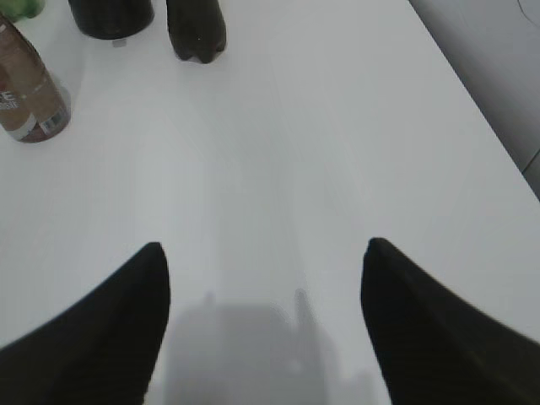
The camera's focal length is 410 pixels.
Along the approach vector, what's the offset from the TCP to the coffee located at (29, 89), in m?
0.237m
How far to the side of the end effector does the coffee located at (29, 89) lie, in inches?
left 7.2in
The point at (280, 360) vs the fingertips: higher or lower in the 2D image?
lower
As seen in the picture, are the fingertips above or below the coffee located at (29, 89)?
below
